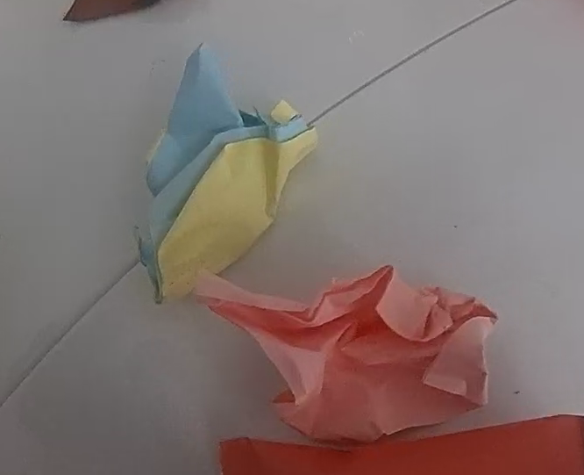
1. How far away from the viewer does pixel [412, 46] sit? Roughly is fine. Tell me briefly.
Around 17 cm.
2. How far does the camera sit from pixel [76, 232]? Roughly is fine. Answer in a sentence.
Pixel [76, 232] sits about 16 cm away.
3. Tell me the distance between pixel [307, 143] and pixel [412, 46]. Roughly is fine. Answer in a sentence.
The distance is about 6 cm.
